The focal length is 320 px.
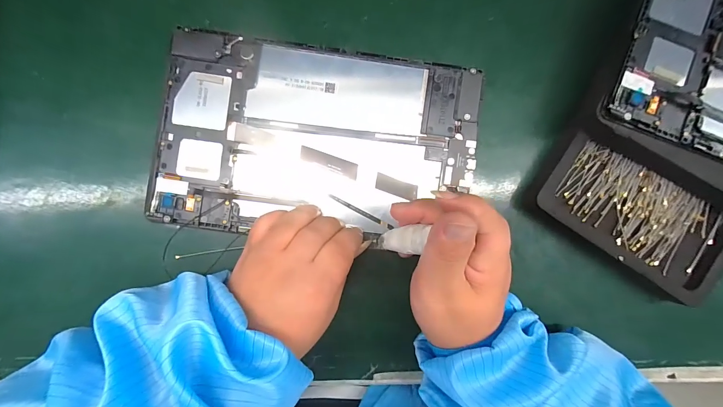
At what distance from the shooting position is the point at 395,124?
253mm

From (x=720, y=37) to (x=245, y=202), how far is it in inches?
14.10

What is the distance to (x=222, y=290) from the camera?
0.642ft

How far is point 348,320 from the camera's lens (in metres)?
0.27

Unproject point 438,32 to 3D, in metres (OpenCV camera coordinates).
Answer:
(0.064, -0.143, 0.268)

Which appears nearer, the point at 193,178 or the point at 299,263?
the point at 299,263

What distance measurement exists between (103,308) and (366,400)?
0.638 ft

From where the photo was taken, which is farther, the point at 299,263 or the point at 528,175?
the point at 528,175

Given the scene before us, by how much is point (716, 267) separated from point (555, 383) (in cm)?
18.9

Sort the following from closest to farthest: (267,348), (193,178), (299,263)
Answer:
(267,348)
(299,263)
(193,178)

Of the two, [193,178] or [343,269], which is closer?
[343,269]

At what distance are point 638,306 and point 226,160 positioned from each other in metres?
0.36

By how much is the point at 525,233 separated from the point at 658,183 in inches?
4.10

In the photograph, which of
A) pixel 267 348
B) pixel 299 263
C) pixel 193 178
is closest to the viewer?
pixel 267 348

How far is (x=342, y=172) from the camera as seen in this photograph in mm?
248

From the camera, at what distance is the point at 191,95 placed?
247 millimetres

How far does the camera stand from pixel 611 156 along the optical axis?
0.25m

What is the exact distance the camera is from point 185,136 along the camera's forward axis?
24.7cm

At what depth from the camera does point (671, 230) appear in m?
0.25

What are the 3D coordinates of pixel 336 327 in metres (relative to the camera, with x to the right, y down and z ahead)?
(-0.021, 0.105, 0.269)

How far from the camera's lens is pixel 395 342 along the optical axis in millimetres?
268

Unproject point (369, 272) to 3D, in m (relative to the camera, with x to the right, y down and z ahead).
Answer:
(0.007, 0.060, 0.279)

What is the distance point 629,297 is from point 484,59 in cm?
23.2
